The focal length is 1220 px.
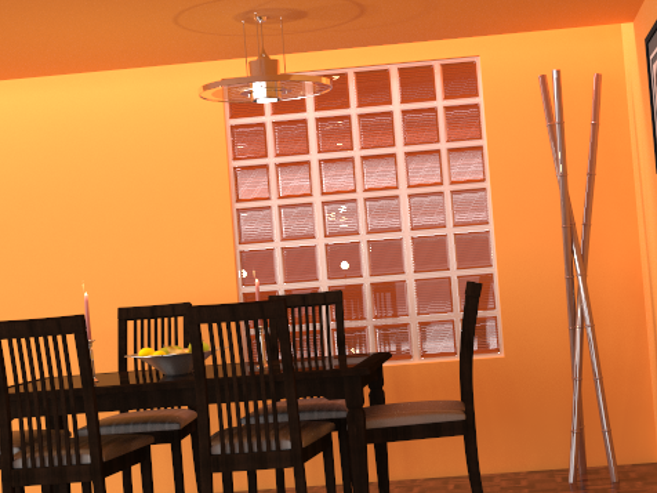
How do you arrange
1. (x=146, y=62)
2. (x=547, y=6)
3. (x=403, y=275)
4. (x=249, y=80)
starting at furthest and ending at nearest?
1. (x=403, y=275)
2. (x=146, y=62)
3. (x=547, y=6)
4. (x=249, y=80)

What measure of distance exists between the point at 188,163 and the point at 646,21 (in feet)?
6.65

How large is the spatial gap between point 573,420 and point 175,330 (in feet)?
5.07

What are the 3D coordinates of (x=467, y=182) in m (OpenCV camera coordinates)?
(0.57, -0.26, 5.02)

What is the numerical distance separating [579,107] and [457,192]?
0.61 m

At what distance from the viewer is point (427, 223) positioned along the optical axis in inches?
199

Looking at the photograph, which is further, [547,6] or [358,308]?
[358,308]

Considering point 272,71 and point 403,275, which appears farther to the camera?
point 403,275

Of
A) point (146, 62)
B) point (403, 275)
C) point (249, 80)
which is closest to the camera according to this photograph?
point (249, 80)

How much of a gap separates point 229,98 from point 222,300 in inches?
49.8

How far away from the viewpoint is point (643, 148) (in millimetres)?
4498

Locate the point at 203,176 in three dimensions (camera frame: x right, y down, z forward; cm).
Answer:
(-52, -30, 517)

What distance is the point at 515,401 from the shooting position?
4968 millimetres

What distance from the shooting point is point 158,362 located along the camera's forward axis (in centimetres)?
397

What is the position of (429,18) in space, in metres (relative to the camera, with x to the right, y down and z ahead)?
(0.35, -0.79, 4.21)

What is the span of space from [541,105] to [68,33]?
194 centimetres

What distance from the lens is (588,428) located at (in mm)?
4923

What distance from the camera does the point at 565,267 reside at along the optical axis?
467cm

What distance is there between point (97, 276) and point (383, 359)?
1.68 metres

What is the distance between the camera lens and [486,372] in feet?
16.4

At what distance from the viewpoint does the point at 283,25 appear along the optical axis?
13.7 ft

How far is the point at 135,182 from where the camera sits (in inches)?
205
